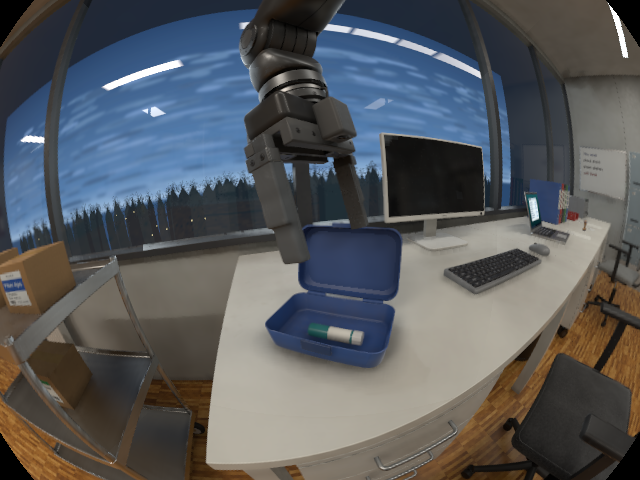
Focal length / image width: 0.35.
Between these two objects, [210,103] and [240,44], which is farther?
[210,103]

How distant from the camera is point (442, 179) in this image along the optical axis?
30.18 inches

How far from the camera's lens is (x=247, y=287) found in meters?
0.587

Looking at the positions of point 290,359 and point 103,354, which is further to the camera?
point 103,354

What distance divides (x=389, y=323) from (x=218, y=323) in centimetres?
85.9

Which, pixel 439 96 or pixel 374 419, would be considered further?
pixel 439 96

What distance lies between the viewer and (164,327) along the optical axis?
2.869ft

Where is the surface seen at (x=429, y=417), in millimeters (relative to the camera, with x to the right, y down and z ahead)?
(147, 239, 211)

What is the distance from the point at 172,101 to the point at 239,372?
56.714ft

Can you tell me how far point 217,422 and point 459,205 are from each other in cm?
100.7

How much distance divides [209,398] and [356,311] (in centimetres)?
106.2

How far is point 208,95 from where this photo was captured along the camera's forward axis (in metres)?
11.473

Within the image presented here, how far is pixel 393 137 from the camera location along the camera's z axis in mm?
701

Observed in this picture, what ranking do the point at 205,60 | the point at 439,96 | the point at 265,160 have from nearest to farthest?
the point at 265,160 < the point at 205,60 < the point at 439,96

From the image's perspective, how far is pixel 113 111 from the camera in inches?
372.75

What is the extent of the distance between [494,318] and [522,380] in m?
0.905

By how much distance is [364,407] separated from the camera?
0.762 ft

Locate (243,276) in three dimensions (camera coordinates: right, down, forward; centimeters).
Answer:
(-23.5, 11.2, 65.8)

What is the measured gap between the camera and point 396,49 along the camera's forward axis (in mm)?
13394

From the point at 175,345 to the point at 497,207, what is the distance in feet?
7.193

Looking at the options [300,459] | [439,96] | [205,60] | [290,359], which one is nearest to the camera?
[300,459]

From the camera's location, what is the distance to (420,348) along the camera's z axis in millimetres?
325

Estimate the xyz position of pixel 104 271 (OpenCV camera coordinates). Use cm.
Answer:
(-56.4, 8.2, 39.2)
